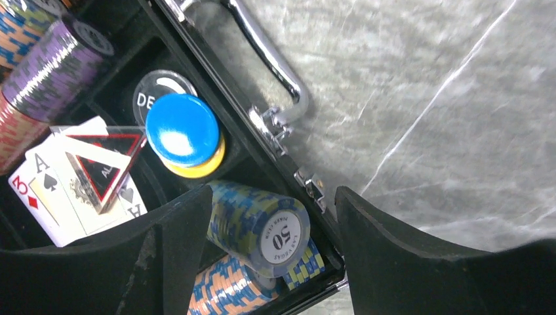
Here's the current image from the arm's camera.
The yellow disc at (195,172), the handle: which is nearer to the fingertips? the handle
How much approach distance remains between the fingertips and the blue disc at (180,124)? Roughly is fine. 5 centimetres
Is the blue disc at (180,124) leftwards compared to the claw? yes
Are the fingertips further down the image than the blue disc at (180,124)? yes
